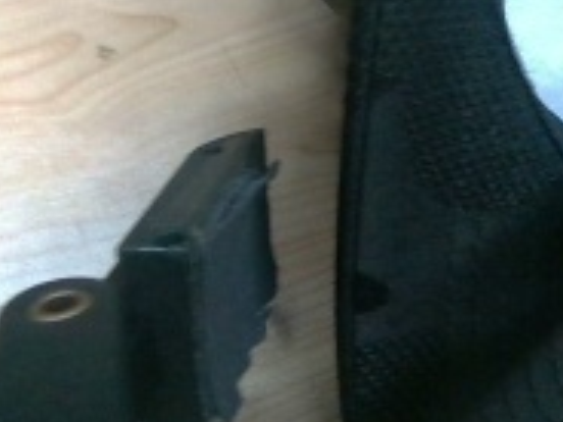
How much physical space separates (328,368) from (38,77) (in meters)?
0.104

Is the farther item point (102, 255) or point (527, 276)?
point (102, 255)

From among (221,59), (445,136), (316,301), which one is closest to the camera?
(445,136)

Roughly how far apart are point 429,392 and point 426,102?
4.4 centimetres

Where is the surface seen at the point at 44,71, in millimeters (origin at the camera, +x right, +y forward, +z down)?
(-60, 179, -36)

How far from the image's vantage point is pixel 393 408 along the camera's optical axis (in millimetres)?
101

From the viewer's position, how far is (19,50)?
0.594ft

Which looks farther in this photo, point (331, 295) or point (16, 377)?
point (331, 295)

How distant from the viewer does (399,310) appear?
9.6 centimetres

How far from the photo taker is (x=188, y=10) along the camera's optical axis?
192 mm

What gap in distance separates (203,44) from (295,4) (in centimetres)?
3.1

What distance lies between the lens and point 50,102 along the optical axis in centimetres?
17.6

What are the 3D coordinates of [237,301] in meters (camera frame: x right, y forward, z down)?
(-0.005, 0.087, 0.011)

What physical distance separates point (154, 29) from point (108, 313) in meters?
0.132

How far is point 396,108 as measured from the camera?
0.088 m

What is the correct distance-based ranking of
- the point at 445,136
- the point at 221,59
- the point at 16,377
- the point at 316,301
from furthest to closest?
the point at 221,59
the point at 316,301
the point at 445,136
the point at 16,377

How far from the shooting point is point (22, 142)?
0.170 metres

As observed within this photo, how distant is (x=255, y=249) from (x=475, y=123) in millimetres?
35

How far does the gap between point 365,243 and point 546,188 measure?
0.028 metres

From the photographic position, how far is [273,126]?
0.178m

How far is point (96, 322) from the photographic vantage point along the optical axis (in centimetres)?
7.1

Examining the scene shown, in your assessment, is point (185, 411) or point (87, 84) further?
point (87, 84)

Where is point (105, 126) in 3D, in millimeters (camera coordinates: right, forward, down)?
(-43, 174, -22)
